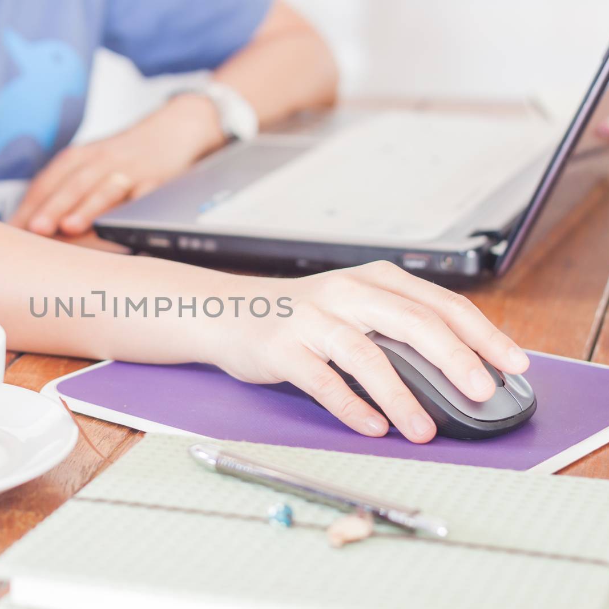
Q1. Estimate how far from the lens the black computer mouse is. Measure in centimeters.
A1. That's 63.6 cm.

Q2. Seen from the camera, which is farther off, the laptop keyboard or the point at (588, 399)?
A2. My answer is the laptop keyboard.

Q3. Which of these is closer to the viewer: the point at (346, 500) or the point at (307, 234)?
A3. I'd say the point at (346, 500).

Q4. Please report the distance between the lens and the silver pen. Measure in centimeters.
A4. Maybe 55.0 cm.

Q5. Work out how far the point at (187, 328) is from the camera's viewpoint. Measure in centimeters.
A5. About 71.0 cm from the camera.

